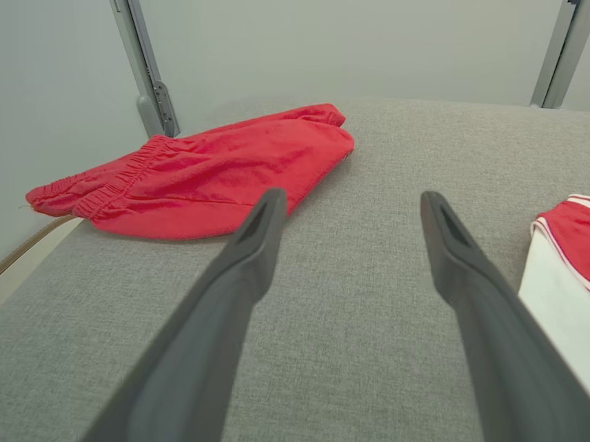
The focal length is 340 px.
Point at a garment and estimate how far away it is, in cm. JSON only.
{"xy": [178, 191], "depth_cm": 27.6}
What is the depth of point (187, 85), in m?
0.91
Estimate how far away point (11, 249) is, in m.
0.50
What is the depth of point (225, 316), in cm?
6.8
